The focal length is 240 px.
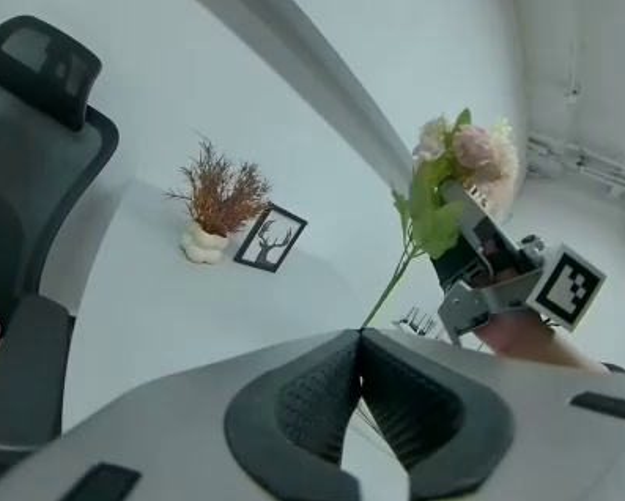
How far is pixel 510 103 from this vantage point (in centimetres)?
131.1

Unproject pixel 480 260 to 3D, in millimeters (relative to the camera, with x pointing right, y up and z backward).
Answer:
(161, -14, -194)

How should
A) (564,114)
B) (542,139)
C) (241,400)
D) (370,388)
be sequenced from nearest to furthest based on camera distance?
1. (241,400)
2. (370,388)
3. (564,114)
4. (542,139)

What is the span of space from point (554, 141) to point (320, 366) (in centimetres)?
321.3

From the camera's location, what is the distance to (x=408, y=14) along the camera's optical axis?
628 millimetres

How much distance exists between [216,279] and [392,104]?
922 mm

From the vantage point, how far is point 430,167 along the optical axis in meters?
0.20

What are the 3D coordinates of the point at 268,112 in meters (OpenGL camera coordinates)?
(-0.177, 0.496, -0.789)

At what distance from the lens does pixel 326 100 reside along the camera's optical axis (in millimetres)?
862

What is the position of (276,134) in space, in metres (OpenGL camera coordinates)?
(-0.150, 0.436, -0.849)

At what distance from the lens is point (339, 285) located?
1059 millimetres

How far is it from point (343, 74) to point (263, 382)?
0.97 meters

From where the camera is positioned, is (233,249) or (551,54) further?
(551,54)

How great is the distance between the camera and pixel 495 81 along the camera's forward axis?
108.2cm

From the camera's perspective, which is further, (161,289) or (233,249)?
(233,249)

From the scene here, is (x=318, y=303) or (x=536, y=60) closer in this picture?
(x=318, y=303)

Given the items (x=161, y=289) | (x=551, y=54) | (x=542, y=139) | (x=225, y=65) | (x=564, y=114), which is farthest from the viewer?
(x=542, y=139)

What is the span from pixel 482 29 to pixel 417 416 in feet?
5.85

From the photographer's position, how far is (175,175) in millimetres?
751

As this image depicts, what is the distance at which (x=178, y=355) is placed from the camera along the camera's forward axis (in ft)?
1.05

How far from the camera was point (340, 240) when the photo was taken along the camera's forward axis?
132.7 cm

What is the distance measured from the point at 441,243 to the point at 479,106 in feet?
5.27

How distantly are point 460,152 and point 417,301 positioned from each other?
257.4cm
